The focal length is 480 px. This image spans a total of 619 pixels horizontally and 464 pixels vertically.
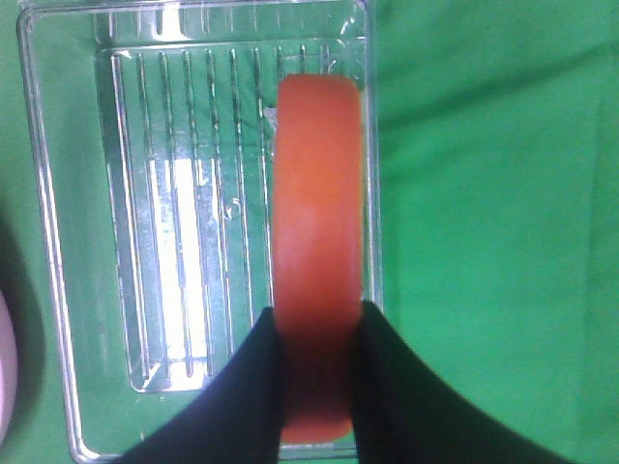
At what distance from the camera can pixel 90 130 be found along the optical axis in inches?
9.24

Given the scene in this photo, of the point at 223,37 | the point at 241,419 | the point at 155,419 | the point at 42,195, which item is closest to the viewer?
the point at 241,419

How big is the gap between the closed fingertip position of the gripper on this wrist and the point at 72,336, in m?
0.130

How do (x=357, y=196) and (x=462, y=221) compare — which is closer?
(x=357, y=196)

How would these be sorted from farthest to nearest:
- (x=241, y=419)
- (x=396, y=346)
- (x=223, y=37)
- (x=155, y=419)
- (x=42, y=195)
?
1. (x=155, y=419)
2. (x=223, y=37)
3. (x=42, y=195)
4. (x=396, y=346)
5. (x=241, y=419)

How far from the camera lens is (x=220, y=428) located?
0.227 ft

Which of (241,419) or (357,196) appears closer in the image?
(241,419)

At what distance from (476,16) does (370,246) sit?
12.0cm

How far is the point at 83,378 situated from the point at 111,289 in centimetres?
4.7

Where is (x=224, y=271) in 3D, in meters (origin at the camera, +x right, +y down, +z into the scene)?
(-0.043, 0.029, 0.245)

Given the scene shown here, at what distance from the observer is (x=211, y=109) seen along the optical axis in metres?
0.235

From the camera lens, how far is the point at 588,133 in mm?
240

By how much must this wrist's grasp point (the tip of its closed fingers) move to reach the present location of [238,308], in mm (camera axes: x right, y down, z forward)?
(-37, 17, 127)

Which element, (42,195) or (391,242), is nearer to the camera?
(42,195)

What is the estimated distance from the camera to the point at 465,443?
0.064m

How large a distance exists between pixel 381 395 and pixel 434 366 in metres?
0.190

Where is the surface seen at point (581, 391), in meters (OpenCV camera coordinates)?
(0.143, 0.093, 0.257)

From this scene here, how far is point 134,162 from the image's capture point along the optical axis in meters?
0.238

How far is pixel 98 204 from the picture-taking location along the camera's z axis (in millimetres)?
239

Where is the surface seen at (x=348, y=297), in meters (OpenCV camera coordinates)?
(0.008, 0.017, 0.098)

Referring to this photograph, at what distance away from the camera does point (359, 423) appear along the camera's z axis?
10.2 centimetres

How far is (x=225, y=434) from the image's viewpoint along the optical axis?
2.66 inches

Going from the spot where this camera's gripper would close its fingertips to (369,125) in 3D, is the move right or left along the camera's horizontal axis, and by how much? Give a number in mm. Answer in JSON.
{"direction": "right", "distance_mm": 29}

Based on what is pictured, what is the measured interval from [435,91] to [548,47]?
0.057 meters

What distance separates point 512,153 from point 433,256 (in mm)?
64

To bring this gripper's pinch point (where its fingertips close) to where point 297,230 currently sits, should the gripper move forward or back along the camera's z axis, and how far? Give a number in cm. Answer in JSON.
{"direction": "back", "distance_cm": 2.4}

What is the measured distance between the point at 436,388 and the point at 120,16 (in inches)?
8.16
